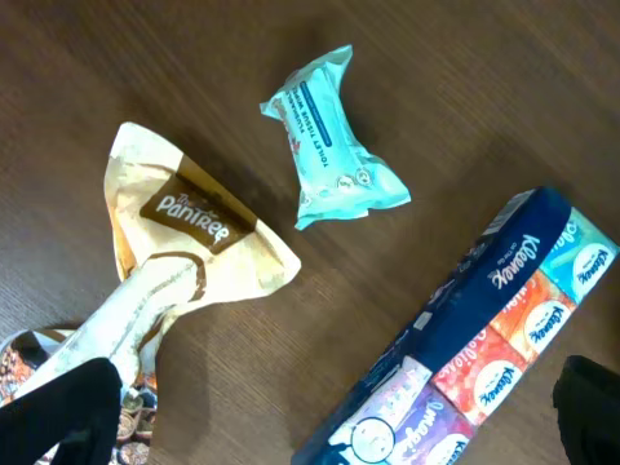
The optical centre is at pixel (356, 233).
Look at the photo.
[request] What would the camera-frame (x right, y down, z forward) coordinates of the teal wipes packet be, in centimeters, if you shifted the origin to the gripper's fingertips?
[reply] (-0.3, -6.8, 18.9)
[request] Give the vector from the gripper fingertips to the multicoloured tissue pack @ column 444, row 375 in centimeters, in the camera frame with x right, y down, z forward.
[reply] (5.9, 5.7, 17.2)
